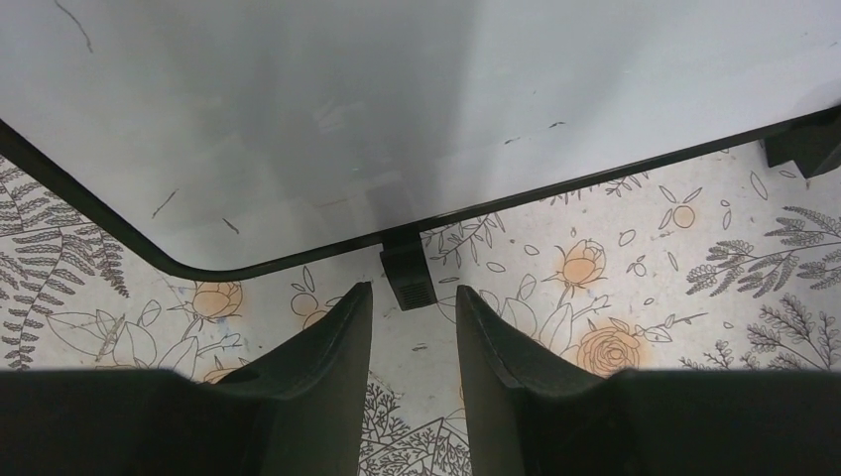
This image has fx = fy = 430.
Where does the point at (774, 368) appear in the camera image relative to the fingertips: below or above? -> below
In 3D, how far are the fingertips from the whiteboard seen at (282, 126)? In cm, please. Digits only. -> 7.8
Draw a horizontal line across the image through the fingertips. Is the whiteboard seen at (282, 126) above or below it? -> above
